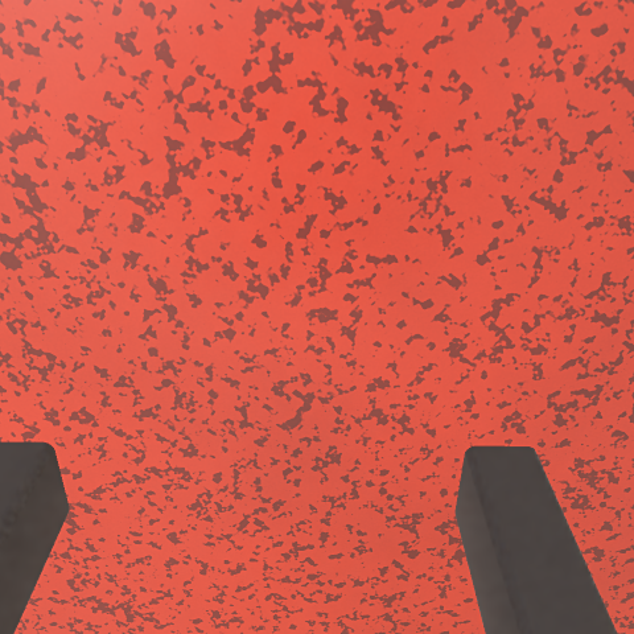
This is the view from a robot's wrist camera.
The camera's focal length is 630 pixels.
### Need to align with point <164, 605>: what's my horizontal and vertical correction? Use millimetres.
49 millimeters left, then 138 millimeters down

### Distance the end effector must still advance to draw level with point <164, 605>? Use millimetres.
76 millimeters

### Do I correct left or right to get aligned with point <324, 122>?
Right

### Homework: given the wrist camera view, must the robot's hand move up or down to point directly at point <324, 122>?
Up

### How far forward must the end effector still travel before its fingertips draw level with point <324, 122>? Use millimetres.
81 millimeters

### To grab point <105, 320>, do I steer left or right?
Left

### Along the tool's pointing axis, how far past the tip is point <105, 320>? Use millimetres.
79 millimeters

